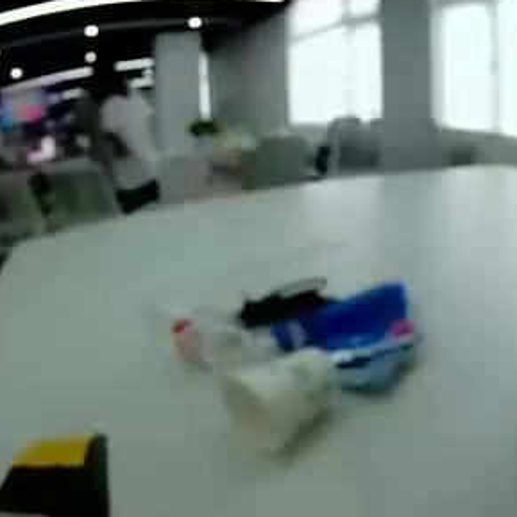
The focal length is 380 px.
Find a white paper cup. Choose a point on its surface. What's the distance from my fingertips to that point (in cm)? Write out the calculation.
Where the fingertips would meet: at (307, 427), depth ~ 12.4 cm
White paper cup: at (276, 398), depth ~ 27.4 cm
Ahead = object depth - fingertip depth = 27.4 - 12.4 = 15.0 cm
Right of the fingertips ~ -2.6 cm
Down from the fingertips ~ 3.7 cm
Straight-line distance = sqrt(ahead**2 + right**2 + down**2) = sqrt(15.0**2 + (-2.6)**2 + 3.7**2) = 15.7 cm
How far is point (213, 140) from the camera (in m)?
3.328
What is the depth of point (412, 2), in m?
2.557
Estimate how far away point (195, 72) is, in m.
4.944
